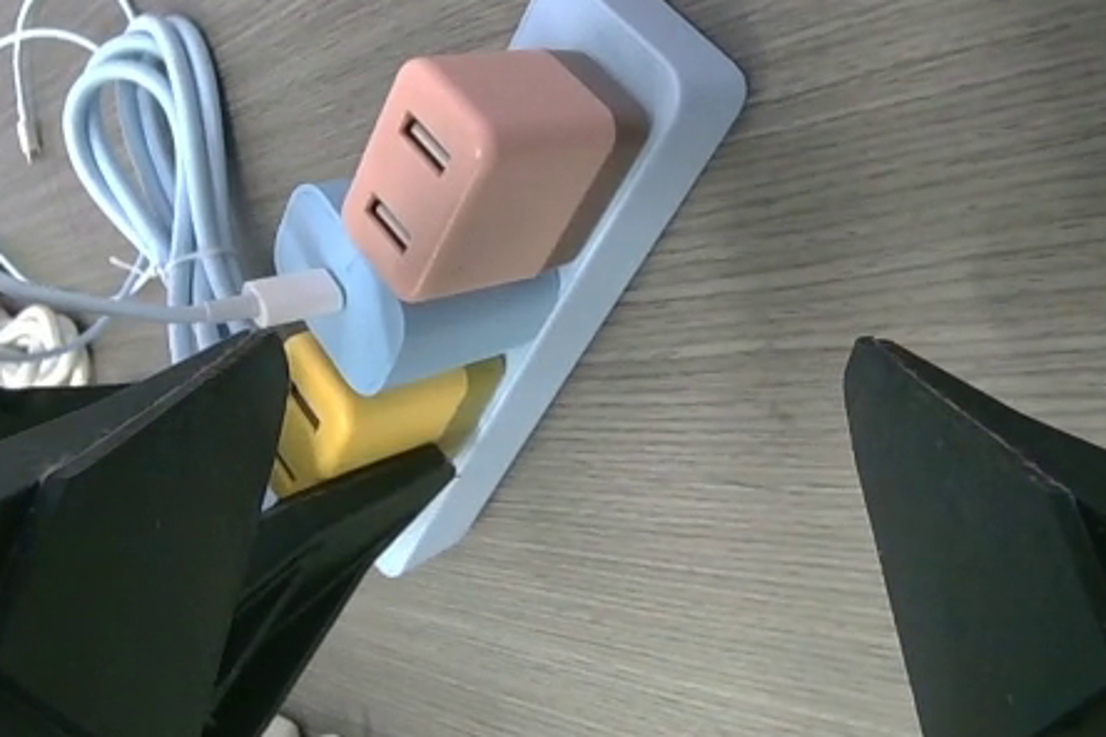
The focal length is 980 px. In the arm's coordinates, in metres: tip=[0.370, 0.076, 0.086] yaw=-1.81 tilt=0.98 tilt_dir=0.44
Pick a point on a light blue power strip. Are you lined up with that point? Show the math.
Light blue power strip: at (688, 88)
Spot straight below the gripper: (804, 282)
Gap right in the image ≈ -0.012 m
Gap up in the image ≈ 0.039 m
Image right, in the arm's axes = (cos(yaw), sin(yaw)) = (cos(-1.81), sin(-1.81)) = (-0.237, -0.972)
Image up, in the arm's axes = (-sin(yaw), cos(yaw)) = (0.972, -0.237)
Move = gap right × image right + gap up × image up = -0.012 × (-0.237, -0.972) + 0.039 × (0.972, -0.237) = (0.041, 0.002) m
New position = tip + move = (0.370, 0.076) + (0.041, 0.002) = (0.411, 0.078) m
Length of the move = √(0.041² + 0.002²) = 0.041 m
Lined up (within 0.02 m)? 0.041 ≥ 0.02, so no
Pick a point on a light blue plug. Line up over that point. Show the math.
Light blue plug: at (384, 339)
Spot straight below the gripper: (804, 282)
Gap right in the image ≈ -0.048 m
Gap up in the image ≈ -0.007 m
Image right, in the arm's axes = (cos(yaw), sin(yaw)) = (cos(-1.81), sin(-1.81)) = (-0.237, -0.972)
Image up, in the arm's axes = (-sin(yaw), cos(yaw)) = (0.972, -0.237)
Move = gap right × image right + gap up × image up = -0.048 × (-0.237, -0.972) + (-0.007) × (0.972, -0.237) = (0.005, 0.048) m
New position = tip + move = (0.370, 0.076) + (0.005, 0.048) = (0.375, 0.124) m
Length of the move = √(0.005² + 0.048²) = 0.048 m
Already lined up (within 0.02 m)? 0.048 ≥ 0.02, so no
